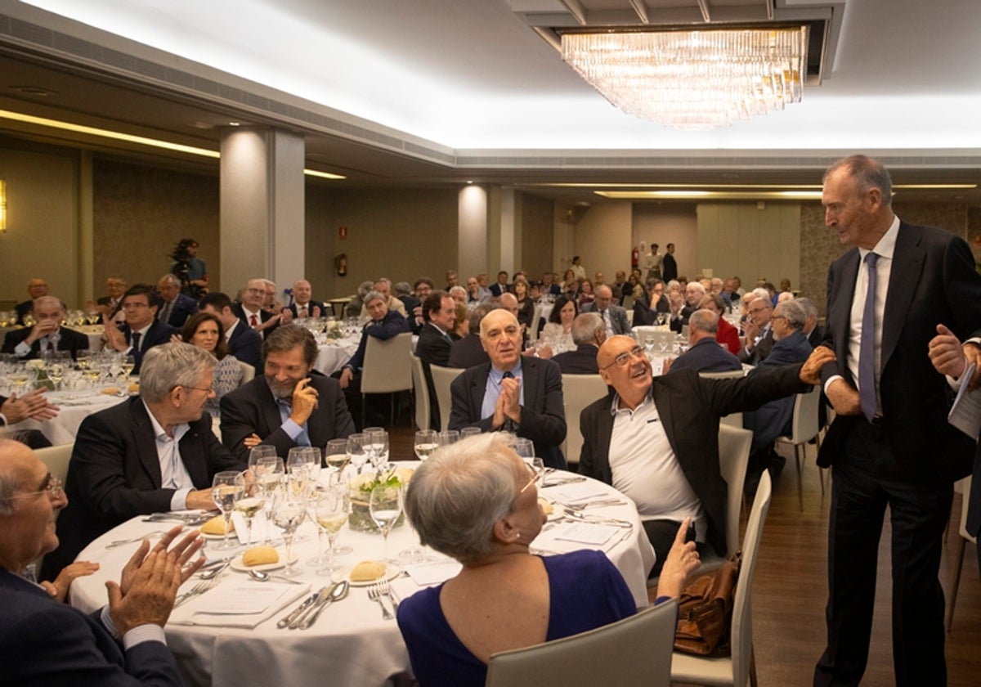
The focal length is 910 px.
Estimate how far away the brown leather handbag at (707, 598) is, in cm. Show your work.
Endpoints: (737, 553), (722, 656)
Physical span ≈ 30.7 cm
Span in the image = sqrt((737 - 722)^2 + (656 - 553)^2) = 104 px
Depth = focal length * physical span / span in the image = 910 * 30.7 / 104 = 268.6 cm
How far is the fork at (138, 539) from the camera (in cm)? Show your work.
Endpoints: (106, 545), (164, 535)
Physical span ≈ 17.5 cm
Span in the image = sqrt((164 - 106)^2 + (545 - 535)^2) = 59 px
Depth = focal length * physical span / span in the image = 910 * 17.5 / 59 = 269.9 cm
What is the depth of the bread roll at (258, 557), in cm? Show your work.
Endpoints: (242, 559), (278, 553)
Physical span ≈ 10.2 cm
Span in the image = sqrt((278 - 242)^2 + (559 - 553)^2) = 36 px
Depth = focal length * physical span / span in the image = 910 * 10.2 / 36 = 257.8 cm
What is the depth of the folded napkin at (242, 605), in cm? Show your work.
Endpoints: (172, 619), (311, 588)
Physical span ≈ 35.4 cm
Span in the image = sqrt((311 - 172)^2 + (619 - 588)^2) = 142 px
Depth = focal length * physical span / span in the image = 910 * 35.4 / 142 = 226.9 cm
